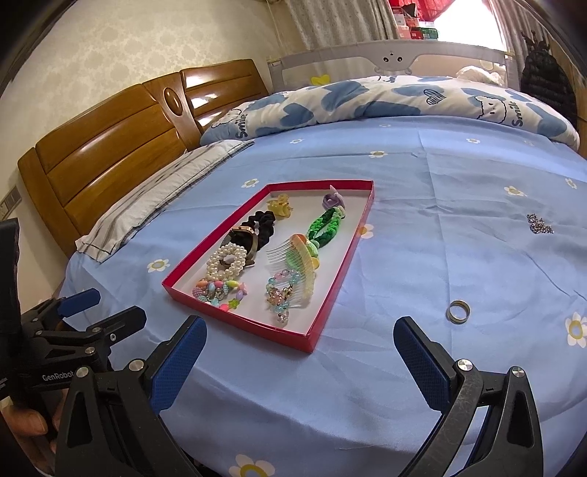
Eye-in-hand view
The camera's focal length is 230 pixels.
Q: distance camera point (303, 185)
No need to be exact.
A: 0.41m.
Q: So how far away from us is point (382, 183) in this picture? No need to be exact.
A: 0.38m.
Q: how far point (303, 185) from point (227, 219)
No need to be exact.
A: 0.16m.
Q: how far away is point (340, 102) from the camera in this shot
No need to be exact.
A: 0.78m.
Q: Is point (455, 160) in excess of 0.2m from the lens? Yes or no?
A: Yes.
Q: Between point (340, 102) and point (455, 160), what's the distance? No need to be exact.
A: 0.61m.
